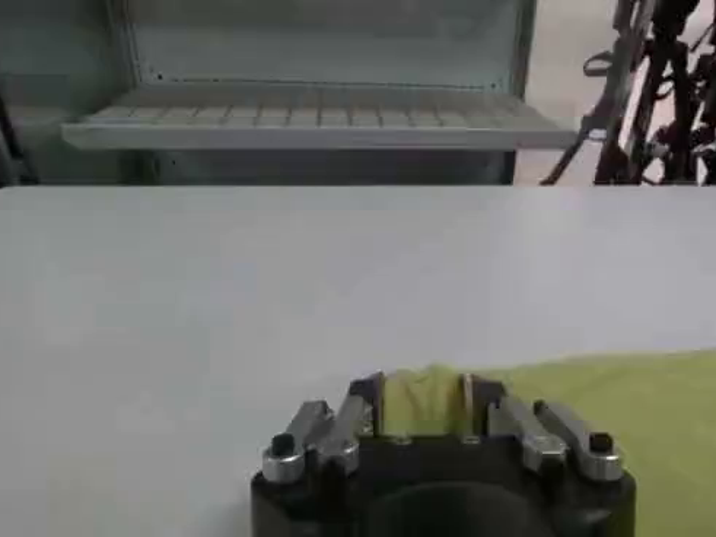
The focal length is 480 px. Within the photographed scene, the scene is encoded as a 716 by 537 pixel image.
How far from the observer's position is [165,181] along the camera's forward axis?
4.003ft

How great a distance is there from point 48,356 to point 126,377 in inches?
1.78

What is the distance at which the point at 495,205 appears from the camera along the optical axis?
0.42 metres

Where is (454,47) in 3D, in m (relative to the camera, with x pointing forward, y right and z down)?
(1.137, 0.231, -0.528)

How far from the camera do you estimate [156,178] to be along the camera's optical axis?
1216 mm

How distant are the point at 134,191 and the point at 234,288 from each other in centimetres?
19.0

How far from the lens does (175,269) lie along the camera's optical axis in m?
0.32

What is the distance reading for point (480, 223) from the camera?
1.269 feet

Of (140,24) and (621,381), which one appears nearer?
(621,381)

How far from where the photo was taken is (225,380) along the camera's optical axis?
0.767 feet

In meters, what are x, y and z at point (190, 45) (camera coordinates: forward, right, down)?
(1.107, -0.371, -0.495)

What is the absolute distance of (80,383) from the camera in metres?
0.23

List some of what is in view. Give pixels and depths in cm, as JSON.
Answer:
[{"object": "shirt", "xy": [690, 425], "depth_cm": 20.4}]

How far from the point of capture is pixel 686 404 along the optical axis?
0.702ft

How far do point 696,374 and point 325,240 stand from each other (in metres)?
0.25

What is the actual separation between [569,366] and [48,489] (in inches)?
9.05

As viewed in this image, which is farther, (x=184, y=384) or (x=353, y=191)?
(x=353, y=191)

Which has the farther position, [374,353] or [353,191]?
[353,191]
